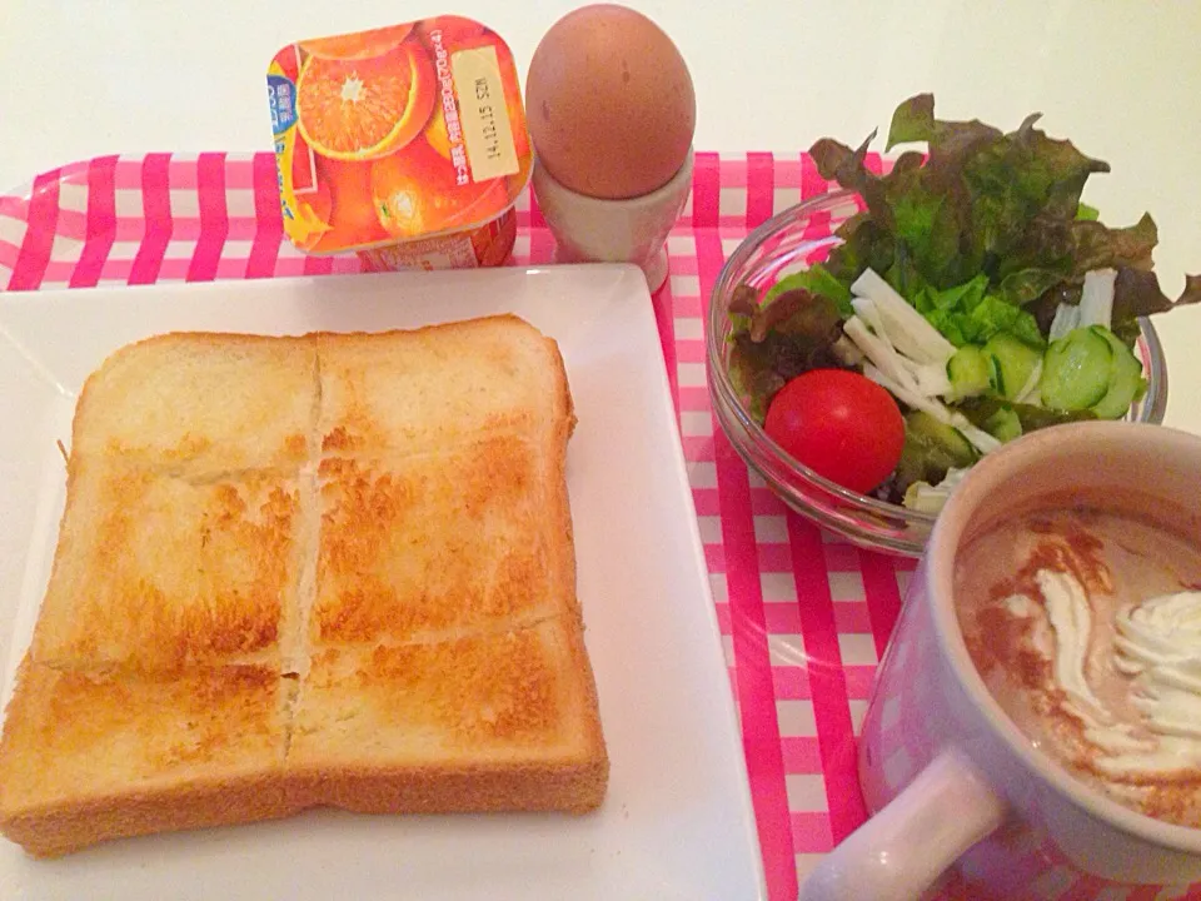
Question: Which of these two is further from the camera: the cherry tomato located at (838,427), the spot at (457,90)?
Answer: the spot at (457,90)

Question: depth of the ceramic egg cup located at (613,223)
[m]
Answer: 0.36 meters

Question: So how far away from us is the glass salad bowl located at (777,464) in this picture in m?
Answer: 0.32 meters

